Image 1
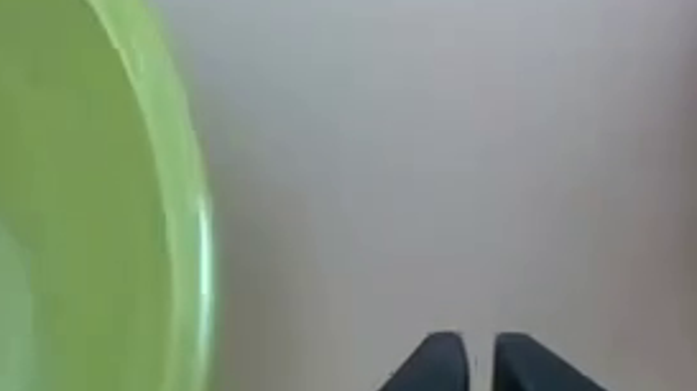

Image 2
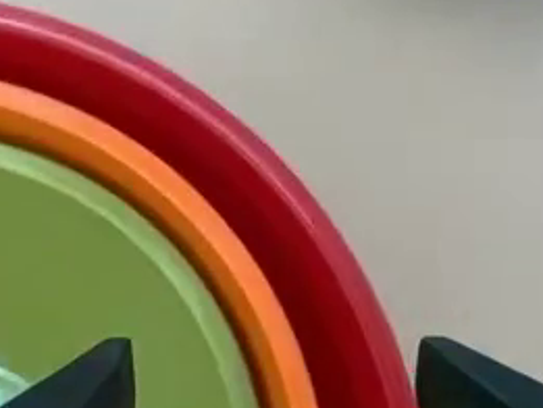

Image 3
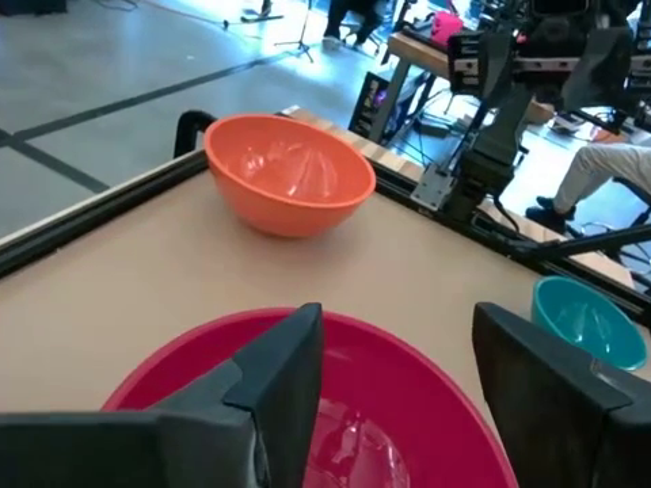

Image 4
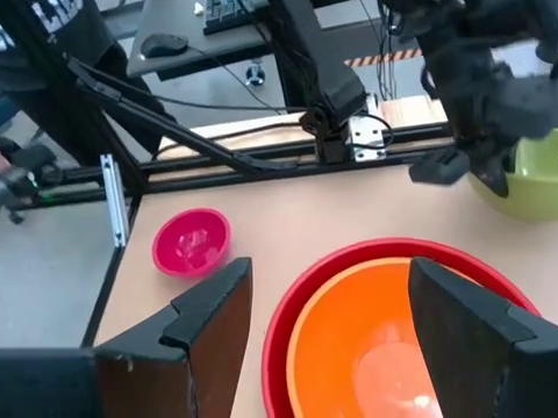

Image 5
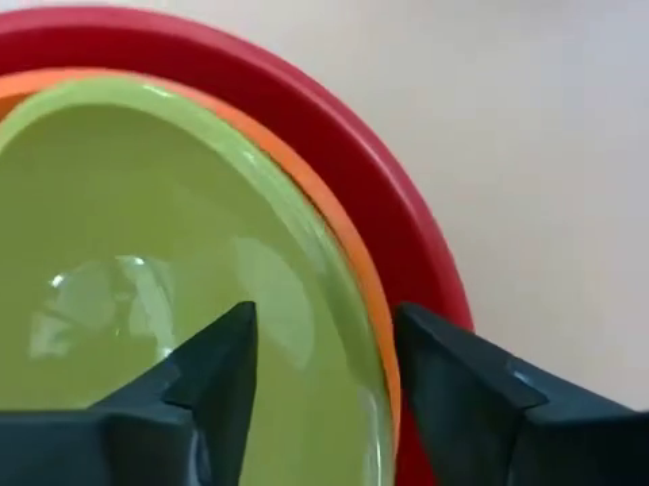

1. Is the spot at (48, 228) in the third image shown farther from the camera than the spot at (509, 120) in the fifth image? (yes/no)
Yes.
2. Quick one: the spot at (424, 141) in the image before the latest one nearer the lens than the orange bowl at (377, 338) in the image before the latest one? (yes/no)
No.
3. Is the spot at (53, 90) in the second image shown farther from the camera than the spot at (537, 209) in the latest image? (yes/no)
No.
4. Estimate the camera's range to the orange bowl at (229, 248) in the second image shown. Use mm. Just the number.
177
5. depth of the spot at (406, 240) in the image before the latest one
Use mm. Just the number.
416
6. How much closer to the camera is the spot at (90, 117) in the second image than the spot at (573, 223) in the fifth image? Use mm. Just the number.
86
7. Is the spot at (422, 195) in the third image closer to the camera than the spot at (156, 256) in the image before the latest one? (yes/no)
No.
